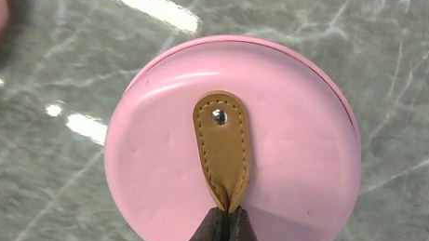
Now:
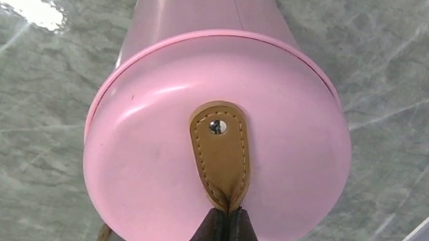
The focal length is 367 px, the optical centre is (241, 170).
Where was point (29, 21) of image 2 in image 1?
hidden
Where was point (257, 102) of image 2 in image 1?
moved
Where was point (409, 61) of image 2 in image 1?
[388, 138]
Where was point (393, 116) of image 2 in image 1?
[387, 183]
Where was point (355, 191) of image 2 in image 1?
out of view
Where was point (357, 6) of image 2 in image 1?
hidden
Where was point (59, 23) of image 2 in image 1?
hidden
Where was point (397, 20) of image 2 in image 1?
[369, 110]
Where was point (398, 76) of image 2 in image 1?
[382, 151]
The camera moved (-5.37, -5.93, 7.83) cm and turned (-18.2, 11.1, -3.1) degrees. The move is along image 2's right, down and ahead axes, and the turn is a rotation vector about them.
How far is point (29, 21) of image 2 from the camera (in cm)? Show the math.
Match in image 1: hidden, so can't triangulate
Estimated depth ≈ 25.4 cm
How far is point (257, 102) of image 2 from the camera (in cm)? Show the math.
Match in image 1: it moved, so can't triangulate
Estimated depth ≈ 12.3 cm
